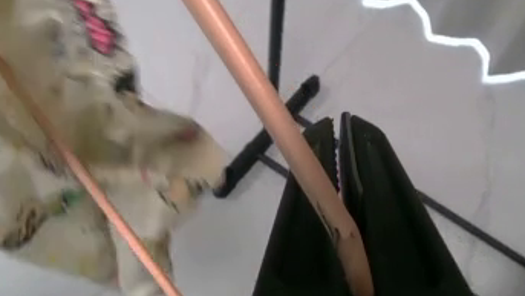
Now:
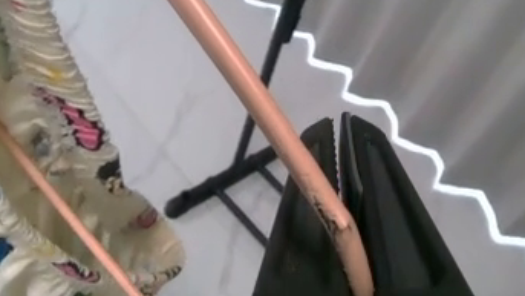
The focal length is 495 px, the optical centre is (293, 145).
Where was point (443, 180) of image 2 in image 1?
[491, 71]
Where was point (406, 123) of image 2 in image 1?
[438, 16]
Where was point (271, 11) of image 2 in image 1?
out of view
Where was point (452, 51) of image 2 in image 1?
out of view
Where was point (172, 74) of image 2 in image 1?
[176, 37]
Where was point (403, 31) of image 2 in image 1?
out of view
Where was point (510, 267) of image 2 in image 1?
out of view
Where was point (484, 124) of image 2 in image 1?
out of view
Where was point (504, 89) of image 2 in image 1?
out of view
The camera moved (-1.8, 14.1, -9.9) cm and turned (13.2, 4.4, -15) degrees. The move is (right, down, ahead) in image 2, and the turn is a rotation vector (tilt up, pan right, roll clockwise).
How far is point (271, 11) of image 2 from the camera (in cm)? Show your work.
Same point in image 1: out of view, so can't triangulate
Depth by eye ≈ 179.0 cm
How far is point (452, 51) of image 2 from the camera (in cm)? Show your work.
Same point in image 1: out of view, so can't triangulate
Depth by eye ≈ 139.2 cm
